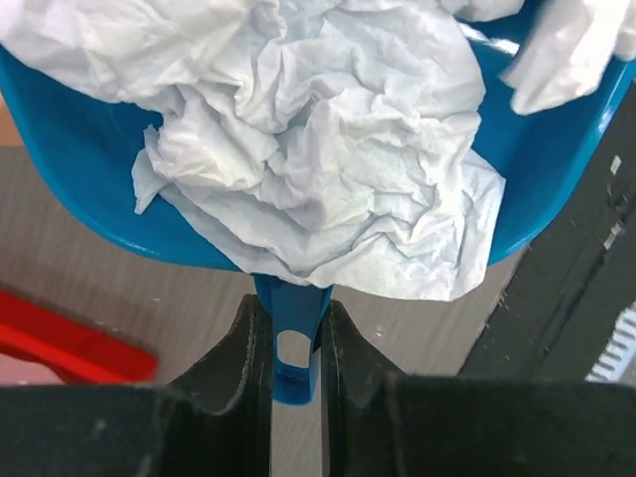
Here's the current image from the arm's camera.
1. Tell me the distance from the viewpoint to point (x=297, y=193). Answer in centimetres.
8.9
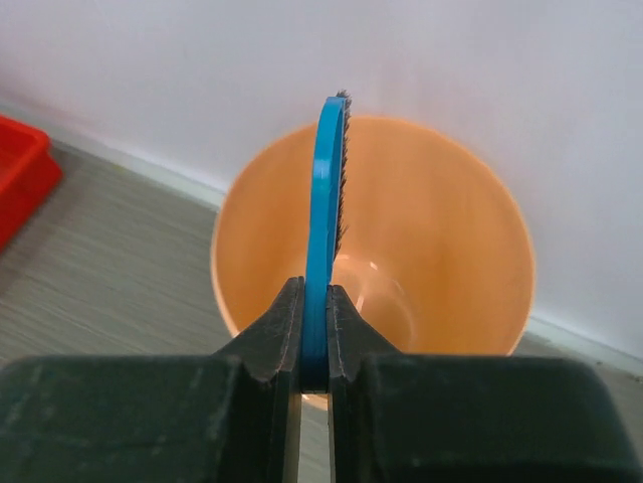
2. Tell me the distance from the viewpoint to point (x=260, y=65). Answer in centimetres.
34.8
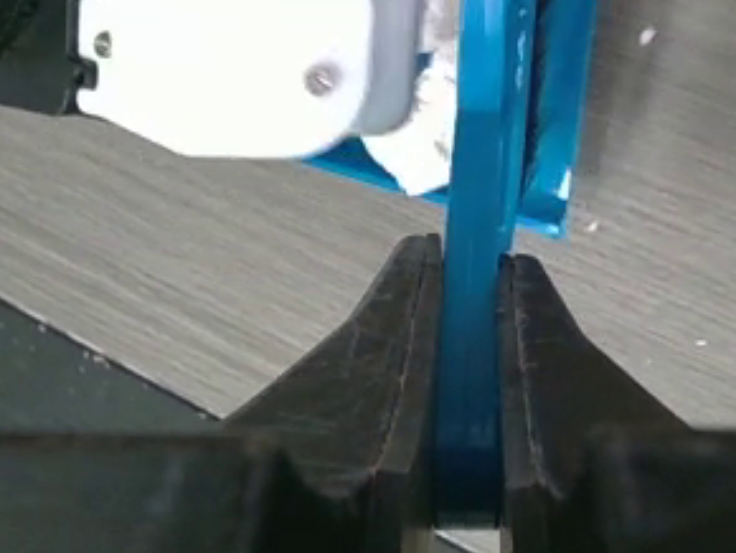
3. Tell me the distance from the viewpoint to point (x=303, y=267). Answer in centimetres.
35.9
